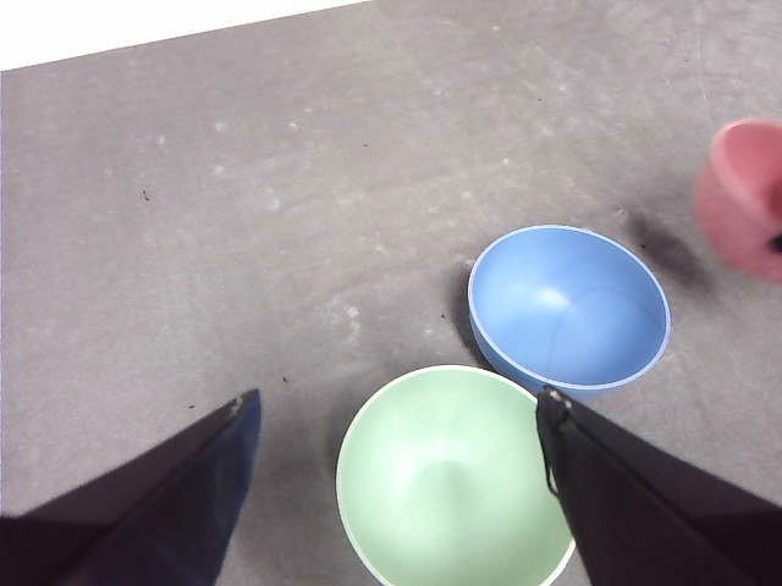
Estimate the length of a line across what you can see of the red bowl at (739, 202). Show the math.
Physical size ≈ 12.1 cm
Opposite edges: (738, 121), (738, 267)
Apparent size = 267 - 121 = 146 px
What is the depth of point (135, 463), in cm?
9.4
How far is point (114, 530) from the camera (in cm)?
7.5
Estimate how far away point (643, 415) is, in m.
0.439
